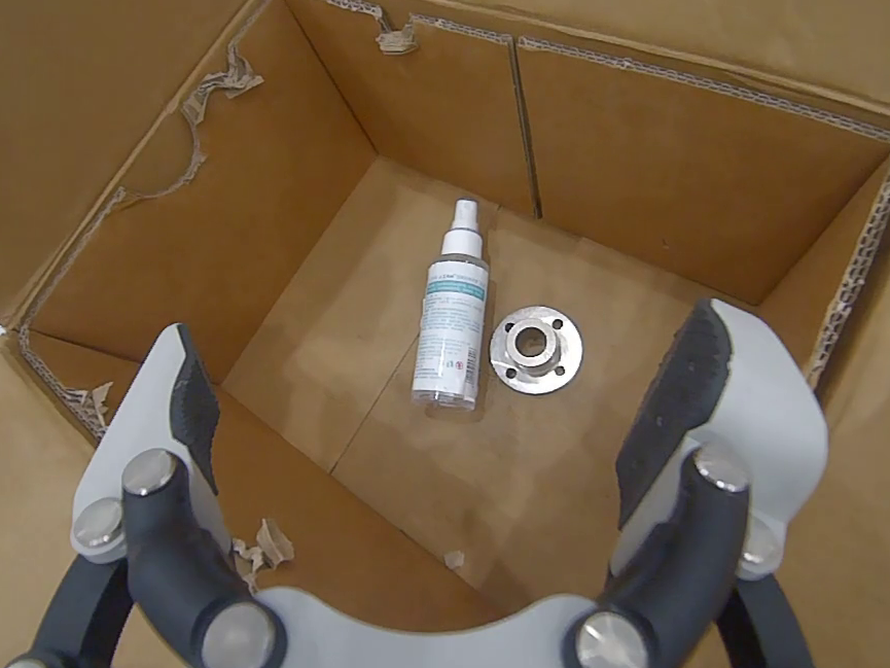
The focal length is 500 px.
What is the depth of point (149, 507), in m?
0.075
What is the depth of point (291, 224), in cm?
35.1
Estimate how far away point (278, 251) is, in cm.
35.3
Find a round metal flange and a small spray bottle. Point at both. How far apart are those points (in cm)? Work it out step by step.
Round metal flange: pixel (536, 346), depth ≈ 31.3 cm
Small spray bottle: pixel (452, 325), depth ≈ 29.7 cm
Difference across the image ≈ 5.6 cm
Depth difference = 31.3 - 29.7 = 1.6 cm
Total distance = sqrt(difference across the image^2 + depth difference^2) = sqrt(5.6^2 + 1.6^2) = 5.8 cm
